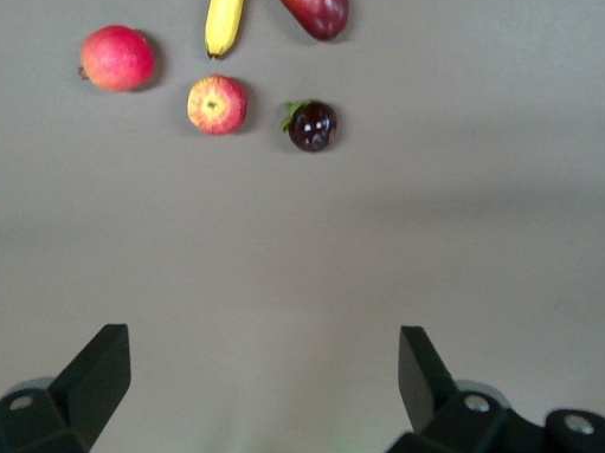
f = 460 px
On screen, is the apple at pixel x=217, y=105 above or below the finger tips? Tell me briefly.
The apple at pixel x=217, y=105 appears above the finger tips in the image.

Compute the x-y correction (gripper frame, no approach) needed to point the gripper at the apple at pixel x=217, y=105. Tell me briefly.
Move 7.5 centimetres to the left and 11.0 centimetres up.

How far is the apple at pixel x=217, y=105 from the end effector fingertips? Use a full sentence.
The apple at pixel x=217, y=105 is located 38.7 centimetres from the end effector's fingertips.

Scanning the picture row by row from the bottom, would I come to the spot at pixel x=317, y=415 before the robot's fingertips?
Yes.

